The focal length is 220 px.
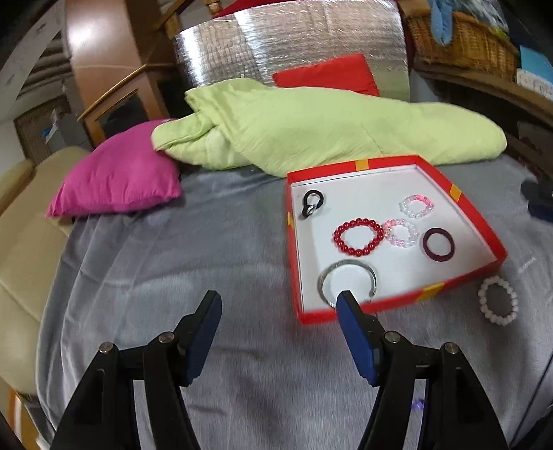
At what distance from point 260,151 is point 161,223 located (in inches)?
10.79

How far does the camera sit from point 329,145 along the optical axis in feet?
1.249

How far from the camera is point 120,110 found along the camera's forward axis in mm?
643

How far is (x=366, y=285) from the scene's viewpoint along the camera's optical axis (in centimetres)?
21.1

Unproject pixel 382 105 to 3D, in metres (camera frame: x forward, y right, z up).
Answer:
(0.361, 0.217, 0.249)

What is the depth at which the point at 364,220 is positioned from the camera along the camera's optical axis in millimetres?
272

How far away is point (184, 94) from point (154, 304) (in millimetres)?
942

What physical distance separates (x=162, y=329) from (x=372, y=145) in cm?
46.2

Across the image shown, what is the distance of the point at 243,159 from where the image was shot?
0.416 m

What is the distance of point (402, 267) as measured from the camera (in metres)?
0.212

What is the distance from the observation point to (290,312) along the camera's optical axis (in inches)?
8.40

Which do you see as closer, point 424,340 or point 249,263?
point 424,340

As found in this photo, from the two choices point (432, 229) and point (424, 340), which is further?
point (432, 229)

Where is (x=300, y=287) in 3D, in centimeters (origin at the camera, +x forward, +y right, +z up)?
(23.0, 2.7, -6.8)

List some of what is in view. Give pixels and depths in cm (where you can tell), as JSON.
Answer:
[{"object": "grey blanket", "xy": [171, 279], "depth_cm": 28.7}, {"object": "red bead bracelet", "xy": [358, 237]}, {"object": "crumpled green quilt", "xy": [313, 129], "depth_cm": 37.0}, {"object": "pink-and-clear bead bracelet", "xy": [416, 205]}, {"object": "magenta pillow", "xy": [118, 172], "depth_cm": 39.8}, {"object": "red box", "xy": [465, 207]}]

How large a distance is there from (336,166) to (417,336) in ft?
0.985

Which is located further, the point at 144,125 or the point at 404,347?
the point at 144,125

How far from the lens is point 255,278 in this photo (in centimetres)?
25.8
